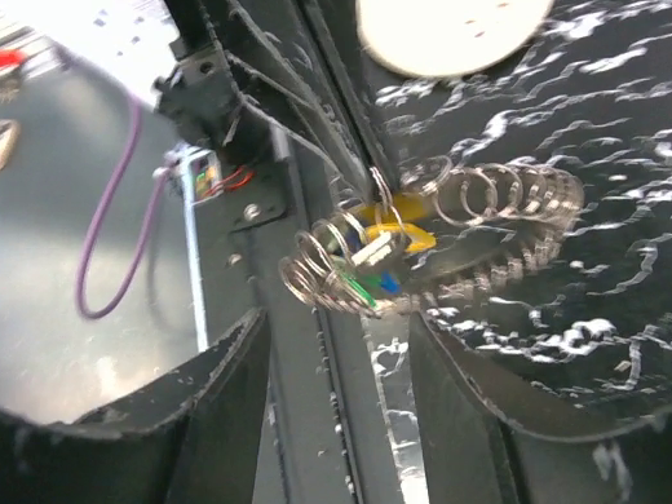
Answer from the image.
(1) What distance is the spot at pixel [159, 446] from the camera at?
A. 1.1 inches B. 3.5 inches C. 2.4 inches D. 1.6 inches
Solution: C.
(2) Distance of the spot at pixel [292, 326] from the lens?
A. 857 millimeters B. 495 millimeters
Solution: B.
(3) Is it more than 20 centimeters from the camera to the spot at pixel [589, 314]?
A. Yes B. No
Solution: A.
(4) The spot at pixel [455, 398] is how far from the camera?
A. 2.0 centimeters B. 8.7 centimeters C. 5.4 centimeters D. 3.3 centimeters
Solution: B.
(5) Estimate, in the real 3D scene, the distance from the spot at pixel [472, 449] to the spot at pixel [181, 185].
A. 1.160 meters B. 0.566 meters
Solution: B.
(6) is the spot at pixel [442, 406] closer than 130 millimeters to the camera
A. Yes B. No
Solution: A.
